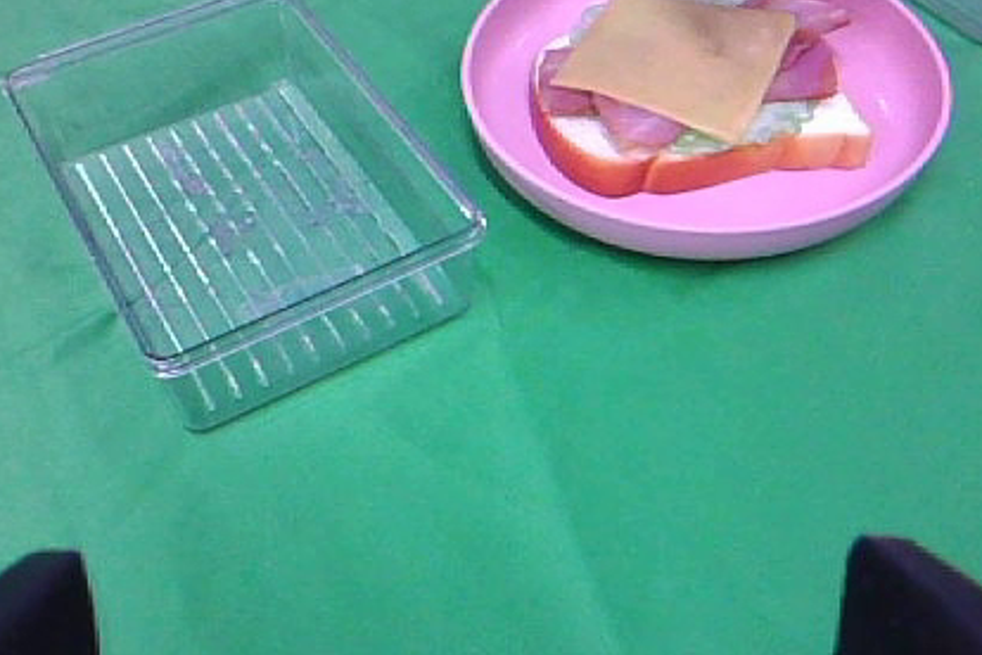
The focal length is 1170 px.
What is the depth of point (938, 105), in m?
0.499
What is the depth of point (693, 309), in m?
0.467
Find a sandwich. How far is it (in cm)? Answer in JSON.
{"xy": [681, 91], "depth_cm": 50.5}
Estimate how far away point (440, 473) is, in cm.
42.0
